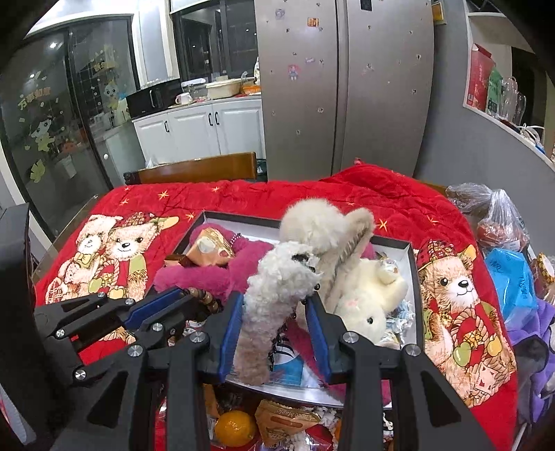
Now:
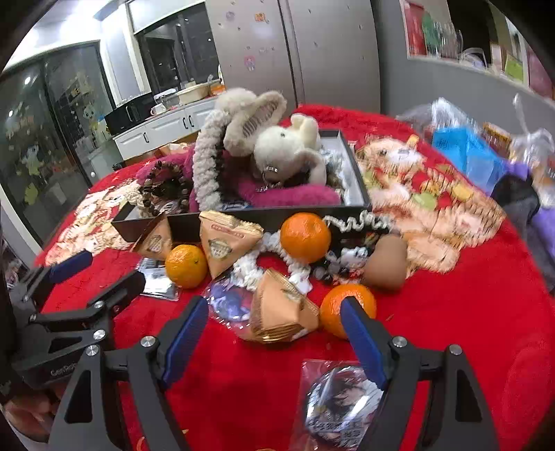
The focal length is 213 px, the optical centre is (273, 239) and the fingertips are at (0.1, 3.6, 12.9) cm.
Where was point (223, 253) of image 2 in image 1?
[279, 437]
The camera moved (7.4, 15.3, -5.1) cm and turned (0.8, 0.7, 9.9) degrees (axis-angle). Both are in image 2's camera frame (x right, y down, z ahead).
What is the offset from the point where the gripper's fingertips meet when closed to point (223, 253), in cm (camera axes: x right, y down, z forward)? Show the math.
In image 1: (279, 437)
Lens distortion: too large to triangulate
Depth by eye: about 17.1 cm
Right of the camera = (x - centre x) * depth / focal length = (223 - 273) * 17.1 / 213 = -4.0 cm
Down from the camera = (y - centre y) * depth / focal length = (253 - 239) * 17.1 / 213 = 1.1 cm
Offset = (right, down, depth) - fingertips = (-4.0, 1.1, 17.1) - (0.1, 3.6, 12.9) = (-4.1, -2.5, 4.2) cm
Between the fingers? no
